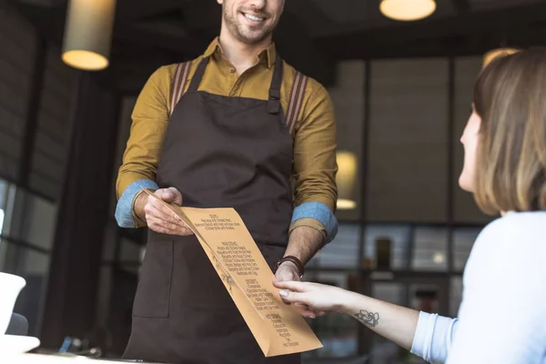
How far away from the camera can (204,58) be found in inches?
67.6

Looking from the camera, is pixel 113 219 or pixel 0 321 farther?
pixel 113 219

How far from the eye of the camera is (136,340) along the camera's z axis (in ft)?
4.75

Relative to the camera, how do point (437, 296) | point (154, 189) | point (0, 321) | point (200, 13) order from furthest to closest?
point (437, 296)
point (200, 13)
point (154, 189)
point (0, 321)

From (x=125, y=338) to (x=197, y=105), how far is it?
5471 mm

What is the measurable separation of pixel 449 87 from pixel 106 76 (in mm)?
4136

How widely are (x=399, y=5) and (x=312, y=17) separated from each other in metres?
3.24

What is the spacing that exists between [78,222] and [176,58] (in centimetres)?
199

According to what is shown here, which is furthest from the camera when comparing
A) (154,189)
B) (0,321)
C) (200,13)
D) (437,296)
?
(437,296)

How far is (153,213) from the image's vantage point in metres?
1.33

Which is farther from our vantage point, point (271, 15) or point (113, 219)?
point (113, 219)

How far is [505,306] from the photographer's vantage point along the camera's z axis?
29.7 inches

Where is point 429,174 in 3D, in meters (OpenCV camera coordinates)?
(1.93, -0.09, 8.19)

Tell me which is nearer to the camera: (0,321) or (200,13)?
(0,321)

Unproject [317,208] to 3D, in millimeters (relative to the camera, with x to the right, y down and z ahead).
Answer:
(102, 62, 1541)

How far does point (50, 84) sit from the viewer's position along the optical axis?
6.72m

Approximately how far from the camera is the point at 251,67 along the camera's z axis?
1688 mm

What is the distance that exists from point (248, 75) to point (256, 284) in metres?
0.74

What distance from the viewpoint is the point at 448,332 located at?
1.12m

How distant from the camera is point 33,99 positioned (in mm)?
6504

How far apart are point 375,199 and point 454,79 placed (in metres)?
1.78

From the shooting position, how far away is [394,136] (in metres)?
8.47

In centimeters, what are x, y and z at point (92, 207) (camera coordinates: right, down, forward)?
(-187, 26, 691)
